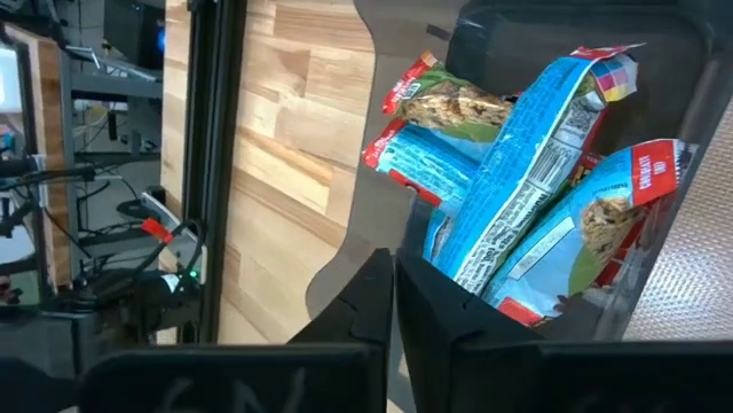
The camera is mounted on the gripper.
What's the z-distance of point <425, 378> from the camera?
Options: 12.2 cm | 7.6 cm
7.6 cm
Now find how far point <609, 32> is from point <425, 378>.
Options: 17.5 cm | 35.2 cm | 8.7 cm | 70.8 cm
17.5 cm
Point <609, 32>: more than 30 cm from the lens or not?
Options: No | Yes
No
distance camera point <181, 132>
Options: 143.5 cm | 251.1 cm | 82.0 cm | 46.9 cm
46.9 cm
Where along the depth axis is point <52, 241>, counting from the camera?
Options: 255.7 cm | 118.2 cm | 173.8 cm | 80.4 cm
118.2 cm
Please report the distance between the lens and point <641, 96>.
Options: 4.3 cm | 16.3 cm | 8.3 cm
16.3 cm
